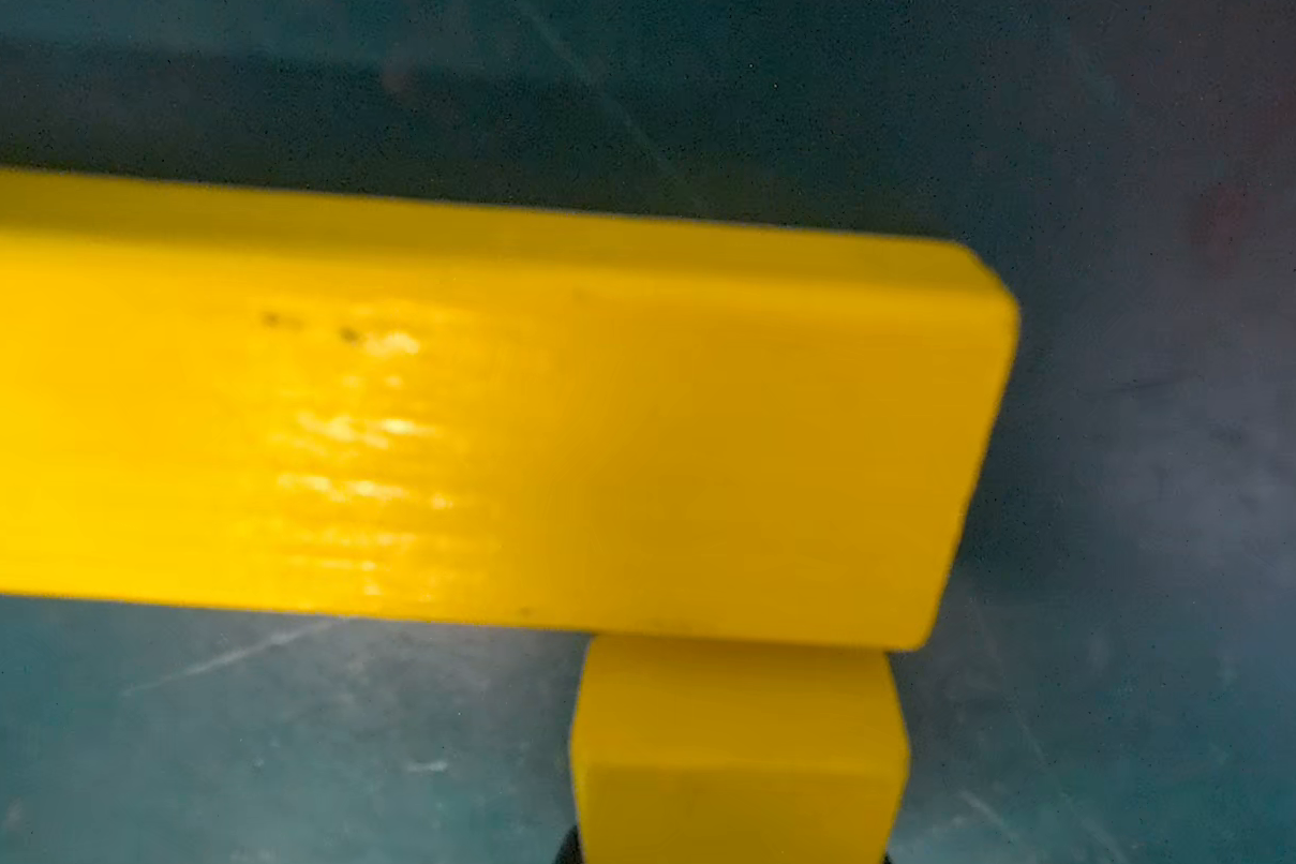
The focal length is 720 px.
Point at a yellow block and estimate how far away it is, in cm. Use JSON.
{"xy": [109, 388], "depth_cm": 5.1}
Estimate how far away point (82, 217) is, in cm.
4.9
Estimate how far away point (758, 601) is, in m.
0.061
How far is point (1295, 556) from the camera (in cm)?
7.4
